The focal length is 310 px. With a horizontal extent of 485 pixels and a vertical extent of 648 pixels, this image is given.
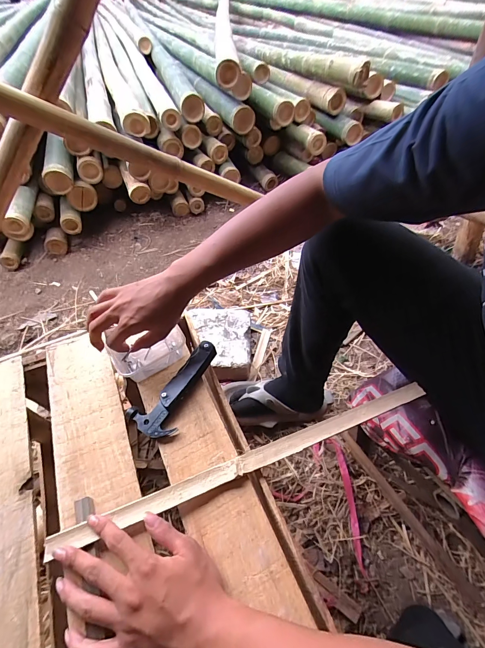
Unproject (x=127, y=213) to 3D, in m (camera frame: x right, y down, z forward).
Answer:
(-0.513, -0.492, 1.366)

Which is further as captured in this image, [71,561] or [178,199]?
[178,199]

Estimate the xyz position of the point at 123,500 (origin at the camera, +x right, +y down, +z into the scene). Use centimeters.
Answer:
(-14.3, 21.2, 36.7)

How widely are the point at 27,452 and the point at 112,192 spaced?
115.1 cm

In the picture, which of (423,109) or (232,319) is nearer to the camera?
(423,109)

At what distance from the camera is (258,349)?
0.910 meters

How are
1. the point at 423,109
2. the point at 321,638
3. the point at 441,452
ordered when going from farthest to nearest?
the point at 441,452 → the point at 423,109 → the point at 321,638

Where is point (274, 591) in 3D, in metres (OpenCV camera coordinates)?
(0.033, 0.275, 0.314)

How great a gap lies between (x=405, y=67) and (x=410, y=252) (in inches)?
69.57

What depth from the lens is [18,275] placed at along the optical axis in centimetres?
115.4

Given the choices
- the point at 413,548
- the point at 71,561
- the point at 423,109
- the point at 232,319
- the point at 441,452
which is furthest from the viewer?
the point at 232,319

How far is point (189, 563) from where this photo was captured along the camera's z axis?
1.008ft

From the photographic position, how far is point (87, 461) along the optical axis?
393mm

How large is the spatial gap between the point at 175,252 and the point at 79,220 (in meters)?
0.371

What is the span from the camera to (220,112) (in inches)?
51.21

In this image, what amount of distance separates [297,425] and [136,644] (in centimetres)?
54.7

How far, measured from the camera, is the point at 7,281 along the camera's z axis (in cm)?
113.5

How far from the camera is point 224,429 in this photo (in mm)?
422

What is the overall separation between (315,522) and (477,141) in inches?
26.49

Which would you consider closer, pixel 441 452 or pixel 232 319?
pixel 441 452

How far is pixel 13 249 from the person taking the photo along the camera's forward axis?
1142 mm

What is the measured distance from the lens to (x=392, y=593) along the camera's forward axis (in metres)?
0.565

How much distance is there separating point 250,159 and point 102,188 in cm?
69.0
